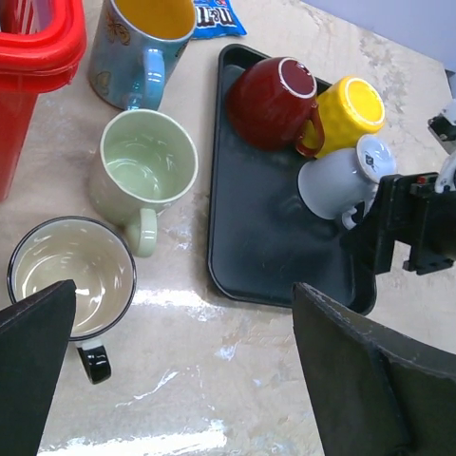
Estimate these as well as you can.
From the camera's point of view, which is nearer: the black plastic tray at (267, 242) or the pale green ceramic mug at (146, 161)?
The pale green ceramic mug
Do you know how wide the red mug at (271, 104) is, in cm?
10.8cm
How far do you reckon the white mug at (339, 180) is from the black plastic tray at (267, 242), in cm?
11.4cm
